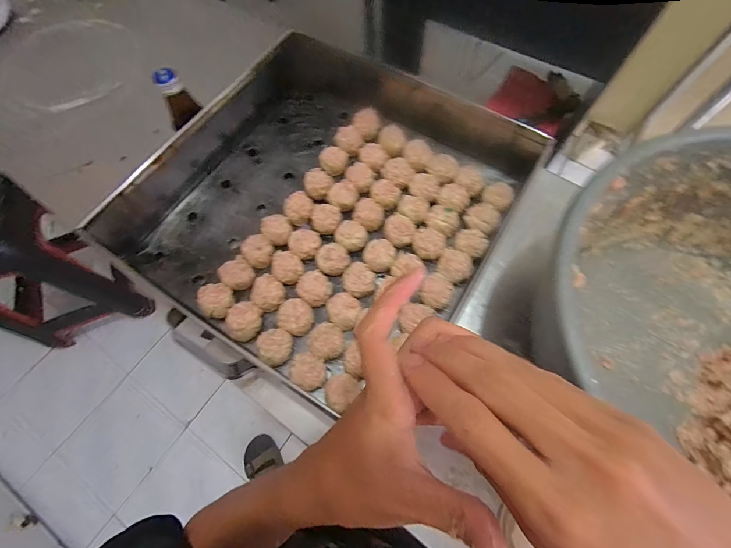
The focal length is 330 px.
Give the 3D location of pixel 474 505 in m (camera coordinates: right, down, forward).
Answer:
(0.051, 0.109, 0.154)

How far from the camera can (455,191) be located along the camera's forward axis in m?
0.437

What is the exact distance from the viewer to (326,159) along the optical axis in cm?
45.9

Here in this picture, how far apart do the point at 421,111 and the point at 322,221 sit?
0.229 meters

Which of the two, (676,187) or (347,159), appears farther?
(347,159)

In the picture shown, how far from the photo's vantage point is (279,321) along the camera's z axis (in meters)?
0.375

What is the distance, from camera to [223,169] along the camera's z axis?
46.5 centimetres

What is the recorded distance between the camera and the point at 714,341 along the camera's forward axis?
38.5 centimetres

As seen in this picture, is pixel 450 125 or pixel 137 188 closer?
pixel 137 188

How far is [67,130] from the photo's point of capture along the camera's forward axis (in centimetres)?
50.2

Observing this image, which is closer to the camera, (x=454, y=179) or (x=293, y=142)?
(x=454, y=179)

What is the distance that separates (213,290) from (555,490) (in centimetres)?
36.0

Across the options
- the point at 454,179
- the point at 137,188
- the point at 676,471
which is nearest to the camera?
the point at 676,471

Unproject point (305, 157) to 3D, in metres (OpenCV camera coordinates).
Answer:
(-0.087, -0.171, 0.480)

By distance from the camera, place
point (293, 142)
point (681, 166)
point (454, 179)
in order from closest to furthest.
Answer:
point (681, 166)
point (454, 179)
point (293, 142)

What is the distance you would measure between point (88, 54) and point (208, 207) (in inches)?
18.49

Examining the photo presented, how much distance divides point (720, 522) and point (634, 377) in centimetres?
30.3

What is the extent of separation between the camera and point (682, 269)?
0.409 metres

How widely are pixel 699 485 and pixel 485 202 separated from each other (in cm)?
35.1

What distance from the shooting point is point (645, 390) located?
1.203 feet

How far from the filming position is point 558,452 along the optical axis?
131 mm

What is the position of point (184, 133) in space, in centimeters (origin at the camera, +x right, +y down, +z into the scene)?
(-21.7, -16.8, 39.1)

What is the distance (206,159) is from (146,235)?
12.7 centimetres
